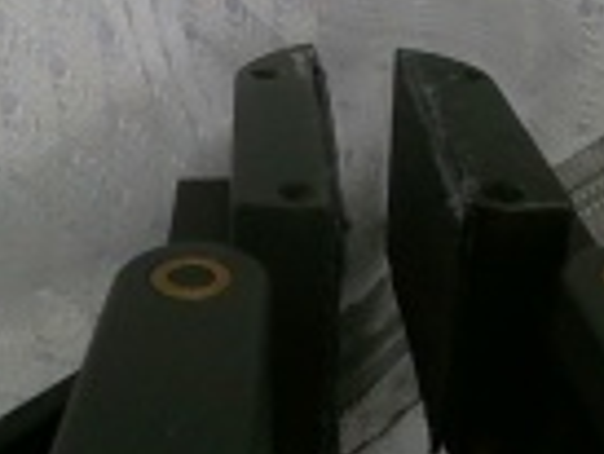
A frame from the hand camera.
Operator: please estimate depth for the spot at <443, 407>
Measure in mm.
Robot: approx. 85 mm
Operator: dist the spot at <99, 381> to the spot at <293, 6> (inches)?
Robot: approx. 2.6 in
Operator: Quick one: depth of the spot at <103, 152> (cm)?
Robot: approx. 9.7 cm
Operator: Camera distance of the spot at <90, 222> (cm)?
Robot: approx. 9.7 cm
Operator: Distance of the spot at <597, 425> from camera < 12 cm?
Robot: yes
